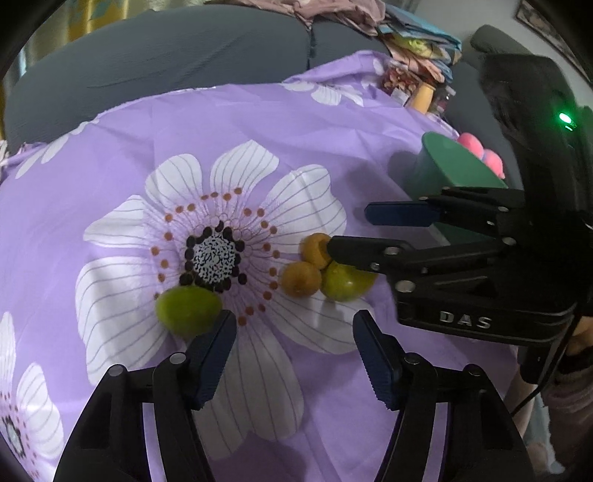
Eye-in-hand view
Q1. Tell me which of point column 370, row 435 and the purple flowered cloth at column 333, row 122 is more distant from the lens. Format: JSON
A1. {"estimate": "purple flowered cloth at column 333, row 122"}

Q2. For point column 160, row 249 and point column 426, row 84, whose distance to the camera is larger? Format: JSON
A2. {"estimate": "point column 426, row 84"}

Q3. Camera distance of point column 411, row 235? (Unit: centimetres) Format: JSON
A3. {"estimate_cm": 18.9}

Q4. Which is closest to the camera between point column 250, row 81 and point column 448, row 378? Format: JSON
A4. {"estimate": "point column 448, row 378"}

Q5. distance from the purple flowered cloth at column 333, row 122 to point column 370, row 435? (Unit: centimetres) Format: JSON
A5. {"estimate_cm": 37.9}

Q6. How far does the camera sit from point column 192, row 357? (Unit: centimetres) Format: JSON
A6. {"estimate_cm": 7.5}

